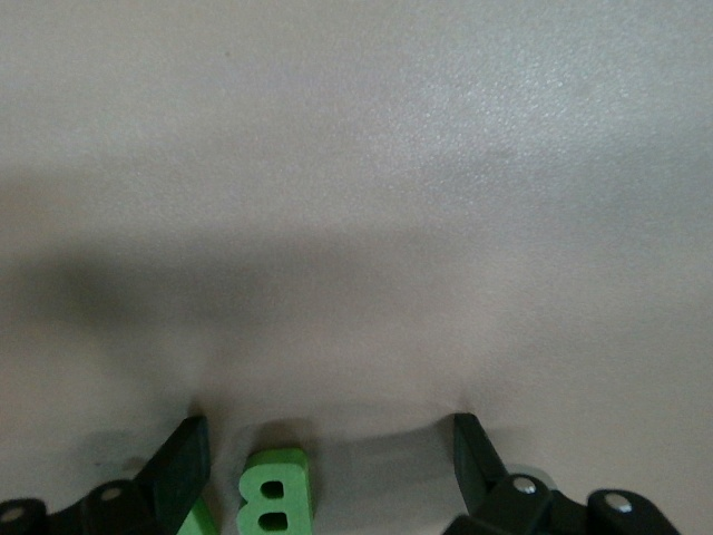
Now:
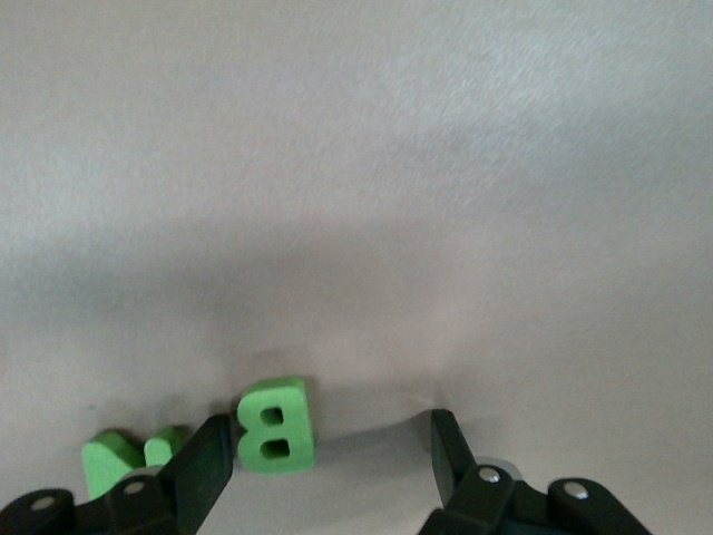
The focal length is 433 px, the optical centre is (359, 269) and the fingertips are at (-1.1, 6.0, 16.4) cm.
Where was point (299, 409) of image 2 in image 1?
[300, 485]
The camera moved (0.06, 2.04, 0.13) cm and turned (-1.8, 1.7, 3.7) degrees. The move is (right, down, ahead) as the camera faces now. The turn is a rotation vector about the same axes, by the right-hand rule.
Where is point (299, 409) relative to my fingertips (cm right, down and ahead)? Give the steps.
Same point in image 1: (300, 485)
Lens distortion: small
Without the rotation = (300, 485) rotated by (1.8, -1.7, -3.7) degrees = (301, 473)
Parallax in y = 473 − 409 = 64 px
Pixels from centre = 473 − 269 = 204 px
Depth = (focal length × move down − pixels from centre × move ahead) ÷ parallax = (433 × 2.04 − 204 × 0.13) ÷ 64 = (883.32 − 26.52) ÷ 64 = 856.8 ÷ 64 = 13.4 cm
Right of the camera = (x − centre x) × depth ÷ focal length = (299 − 359) × 13.4 ÷ 433 = -1.9 cm
Down from the camera = (y − centre y) × depth ÷ focal length = (409 − 269) × 13.4 ÷ 433 = 4.3 cm
From the fingertips = (right, down, depth) − fingertips = (-1.9, 4.3, 13.4) − (-1.1, 6.0, 16.4) = (-0.8, -1.7, -3.0) cm
Between the fingers? no
